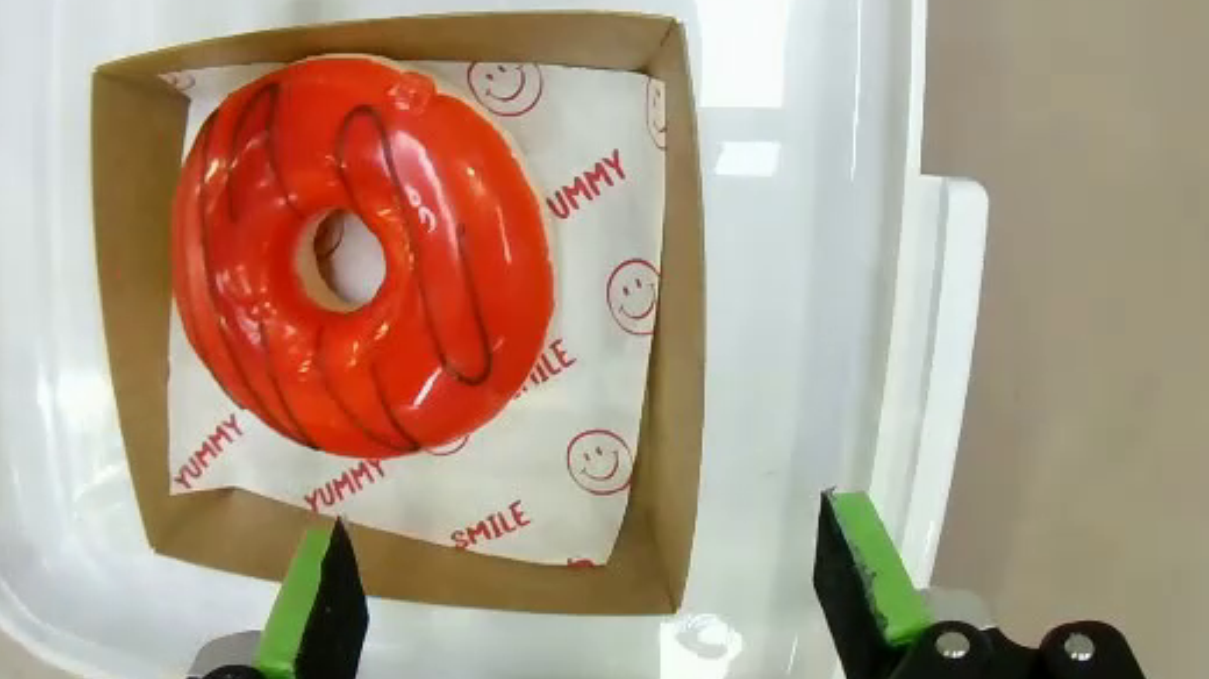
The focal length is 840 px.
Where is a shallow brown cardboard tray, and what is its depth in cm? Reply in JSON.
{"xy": [229, 529], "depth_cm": 20.9}
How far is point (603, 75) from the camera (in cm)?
18.8
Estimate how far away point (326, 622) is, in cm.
11.5
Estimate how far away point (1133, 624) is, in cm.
19.9
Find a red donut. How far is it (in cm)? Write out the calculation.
Location: (394, 375)
Endpoints: (363, 56), (363, 456)
Apparent size = 456 - 56 = 400 px
Real size ≈ 8.7 cm
Depth = focal length · real size / apparent size = 840 · 8.7 / 400 = 18.3 cm
